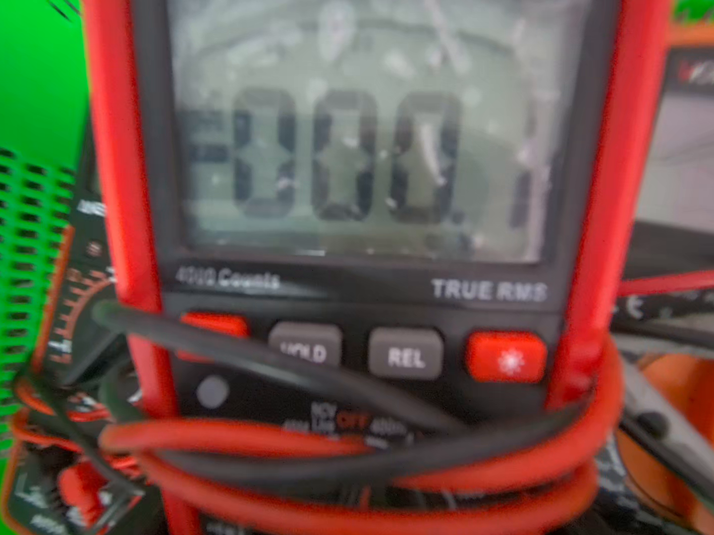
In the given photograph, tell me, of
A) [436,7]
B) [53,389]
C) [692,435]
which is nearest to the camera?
[436,7]

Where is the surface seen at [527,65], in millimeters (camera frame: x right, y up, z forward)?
(25, 27, 50)

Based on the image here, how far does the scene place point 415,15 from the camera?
0.049m

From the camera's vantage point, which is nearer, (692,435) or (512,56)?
(512,56)

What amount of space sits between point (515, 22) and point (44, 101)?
19.7cm

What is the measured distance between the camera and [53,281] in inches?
5.74

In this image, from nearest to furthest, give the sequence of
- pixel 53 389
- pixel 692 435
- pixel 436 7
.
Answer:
pixel 436 7, pixel 692 435, pixel 53 389

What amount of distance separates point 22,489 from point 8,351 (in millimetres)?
55

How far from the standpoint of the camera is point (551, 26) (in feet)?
0.160

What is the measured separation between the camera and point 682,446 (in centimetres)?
8.0

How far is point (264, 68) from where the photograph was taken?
0.051 meters

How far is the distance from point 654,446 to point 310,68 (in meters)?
0.106

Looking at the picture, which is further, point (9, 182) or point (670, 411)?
point (9, 182)

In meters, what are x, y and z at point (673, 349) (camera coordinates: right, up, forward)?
(0.077, -0.019, 0.084)

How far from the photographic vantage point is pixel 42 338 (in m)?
0.142

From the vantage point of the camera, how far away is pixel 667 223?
84 millimetres

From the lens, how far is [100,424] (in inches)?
4.83

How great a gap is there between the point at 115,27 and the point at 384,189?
1.73 inches

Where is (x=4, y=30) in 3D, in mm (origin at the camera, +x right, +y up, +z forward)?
(-139, 87, 132)

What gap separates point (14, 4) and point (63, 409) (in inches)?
5.69

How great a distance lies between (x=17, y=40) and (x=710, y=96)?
0.234 m

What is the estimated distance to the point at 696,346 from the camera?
8.2cm
